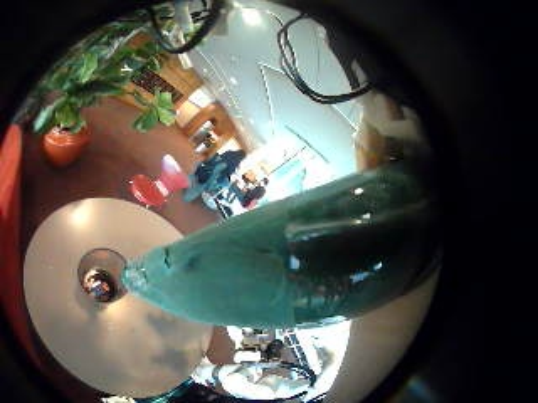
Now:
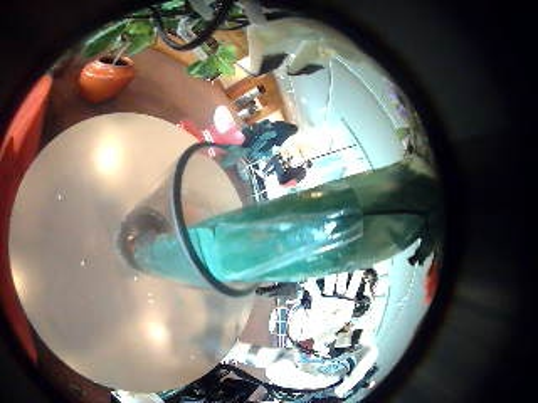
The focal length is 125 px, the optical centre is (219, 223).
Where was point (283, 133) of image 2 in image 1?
[233, 161]
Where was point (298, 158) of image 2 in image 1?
[261, 175]
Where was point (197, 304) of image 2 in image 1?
[147, 330]
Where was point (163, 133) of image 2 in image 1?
[106, 209]
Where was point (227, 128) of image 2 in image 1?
[175, 175]
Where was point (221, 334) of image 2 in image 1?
[177, 355]
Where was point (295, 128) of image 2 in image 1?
[243, 153]
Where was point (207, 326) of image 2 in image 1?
[160, 347]
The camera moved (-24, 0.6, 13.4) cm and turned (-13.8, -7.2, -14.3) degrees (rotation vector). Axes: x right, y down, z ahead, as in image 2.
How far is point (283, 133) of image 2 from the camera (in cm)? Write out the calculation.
In image 1: (233, 161)
Lens distortion: too large to triangulate
Estimated depth ≈ 188.4 cm
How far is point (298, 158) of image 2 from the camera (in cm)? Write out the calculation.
In image 1: (261, 175)
Lens distortion: too large to triangulate
Estimated depth ≈ 369.0 cm
